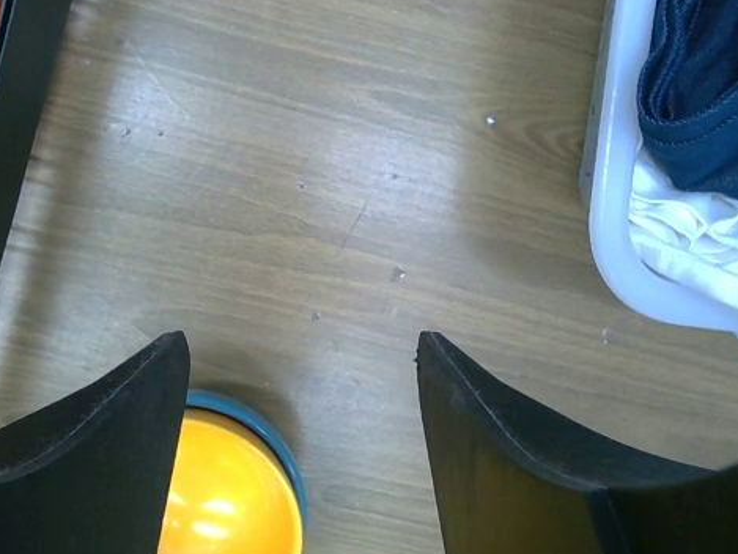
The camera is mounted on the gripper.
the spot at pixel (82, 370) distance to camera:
31 centimetres
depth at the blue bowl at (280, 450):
29 centimetres
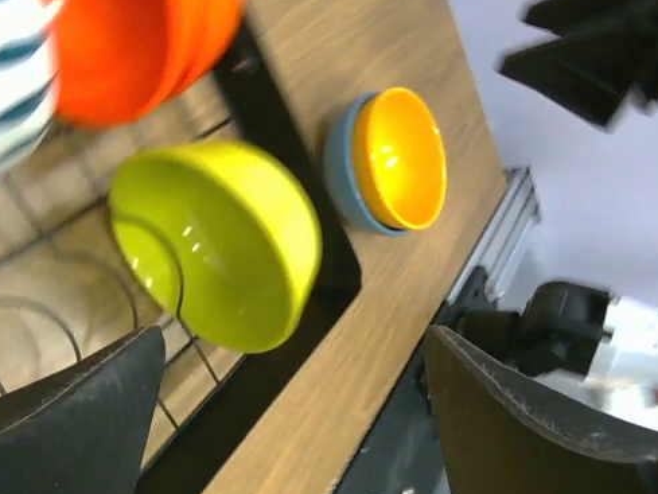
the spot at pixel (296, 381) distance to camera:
39 centimetres
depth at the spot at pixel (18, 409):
8 centimetres
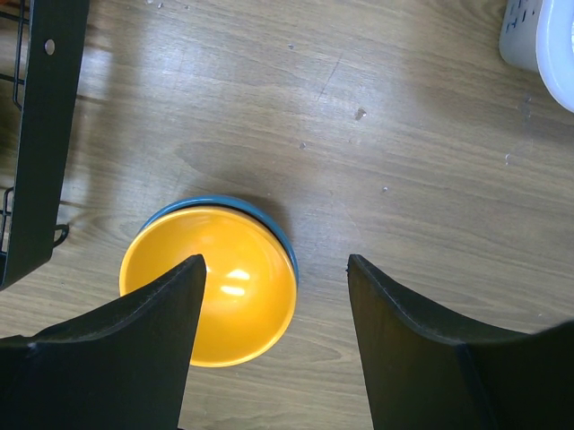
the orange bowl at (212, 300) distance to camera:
26 centimetres
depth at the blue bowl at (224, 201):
23 centimetres
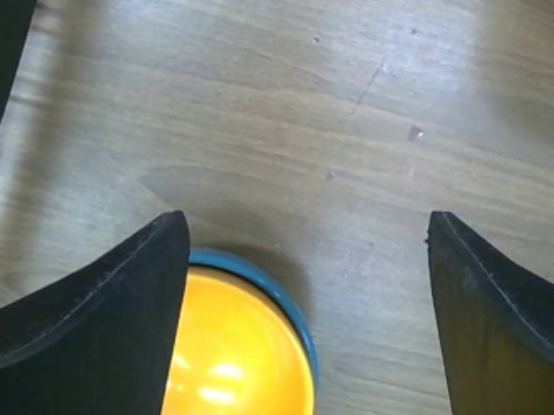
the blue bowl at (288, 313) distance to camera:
30 centimetres
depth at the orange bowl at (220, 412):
33 centimetres
